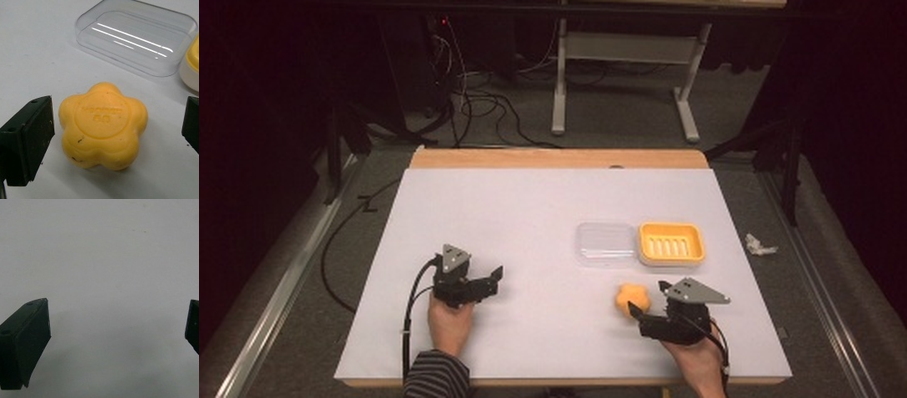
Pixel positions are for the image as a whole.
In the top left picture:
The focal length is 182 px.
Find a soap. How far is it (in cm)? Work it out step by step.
Position in the image: (103, 125)
Edge pixels: (60, 123), (145, 128)
Size in pixels = √((145 − 60)² + (128 − 123)²) = 85 px
Real size ≈ 5.9 cm
Distance = focal length × real size ÷ size in pixels = 182 × 5.9 ÷ 85 = 12.6 cm
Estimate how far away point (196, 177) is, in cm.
13.0
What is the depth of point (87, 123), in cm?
11.7
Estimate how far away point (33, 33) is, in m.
0.238
